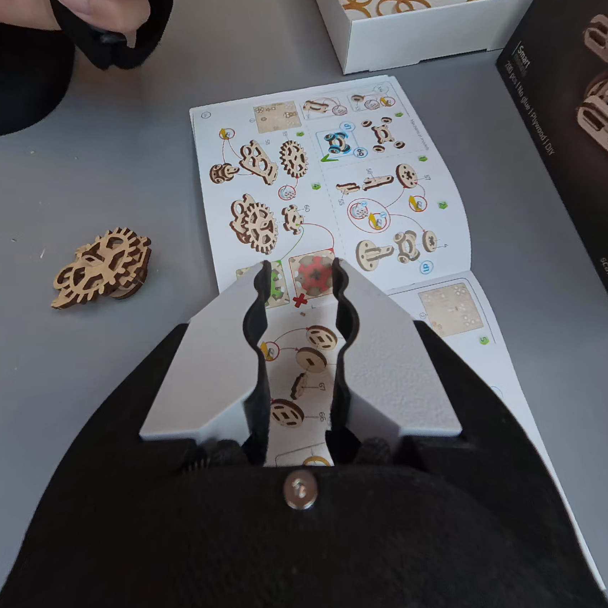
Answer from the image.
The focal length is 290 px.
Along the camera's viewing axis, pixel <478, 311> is 15.8 centimetres out.
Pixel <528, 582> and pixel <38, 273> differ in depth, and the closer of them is pixel <528, 582>.
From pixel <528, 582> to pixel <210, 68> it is 27.5 centimetres.
